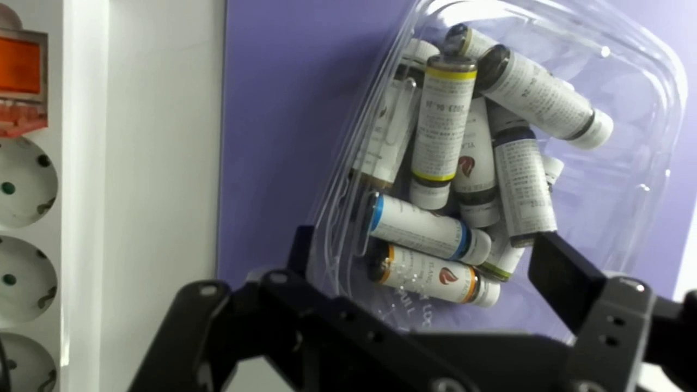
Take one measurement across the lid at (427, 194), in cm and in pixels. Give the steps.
Physical span ≈ 2.1 cm
Endpoints: (409, 193), (448, 197)
Apparent span = √((448 - 409)² + (197 - 193)²) = 39 px
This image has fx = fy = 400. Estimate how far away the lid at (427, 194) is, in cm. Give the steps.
Distance from the camera = focal length · physical span / apparent span = 400 · 2.1 / 39 = 21.5 cm
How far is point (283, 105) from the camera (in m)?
0.212
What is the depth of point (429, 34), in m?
0.215
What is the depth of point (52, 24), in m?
0.151
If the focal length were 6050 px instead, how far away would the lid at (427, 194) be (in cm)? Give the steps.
Distance from the camera = focal length · physical span / apparent span = 6050 · 2.1 / 39 = 325.8 cm
